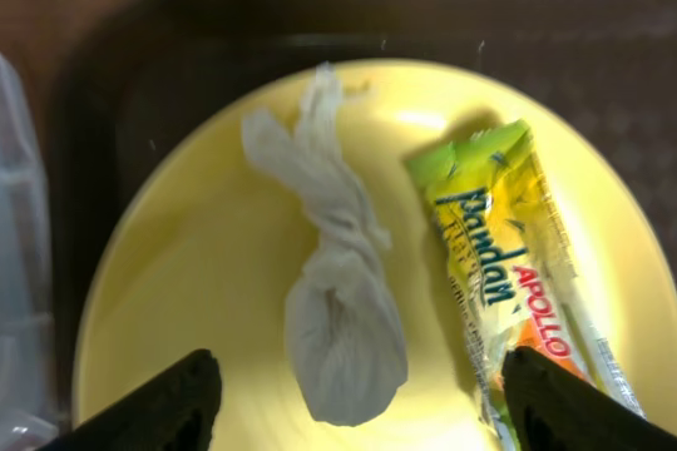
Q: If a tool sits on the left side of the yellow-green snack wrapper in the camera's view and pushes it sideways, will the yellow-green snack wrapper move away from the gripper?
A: yes
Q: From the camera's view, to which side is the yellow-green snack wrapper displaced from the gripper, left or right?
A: right
